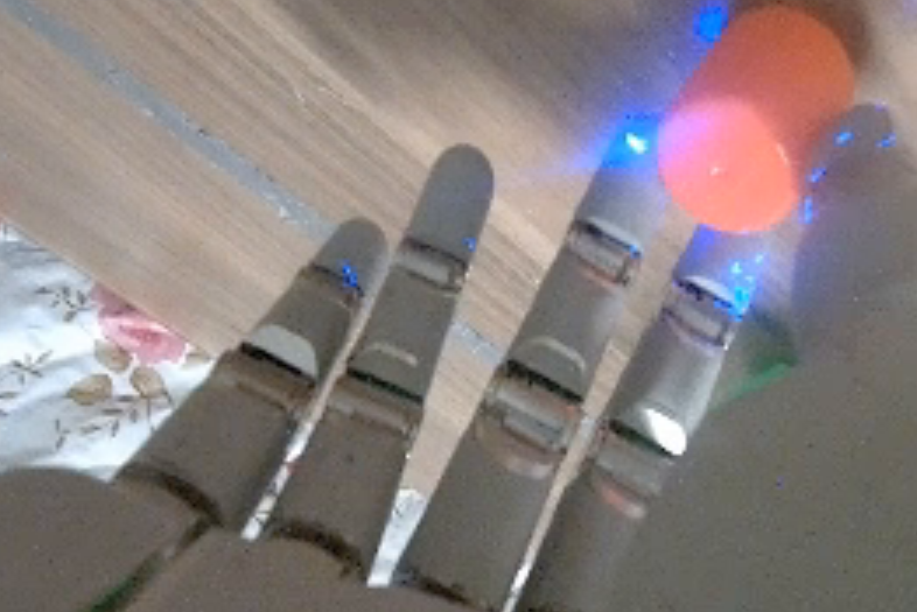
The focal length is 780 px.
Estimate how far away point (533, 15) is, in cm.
15.8
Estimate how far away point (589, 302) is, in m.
0.125
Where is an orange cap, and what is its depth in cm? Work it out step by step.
Location: (768, 92)
Edges: (698, 220), (811, 14)
Size in pixels = sqrt((811 - 698)^2 + (220 - 14)^2) = 235 px
Real size: about 3.6 cm
Depth = focal length * real size / size in pixels = 780 * 3.6 / 235 = 11.9 cm
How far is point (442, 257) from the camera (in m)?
0.130
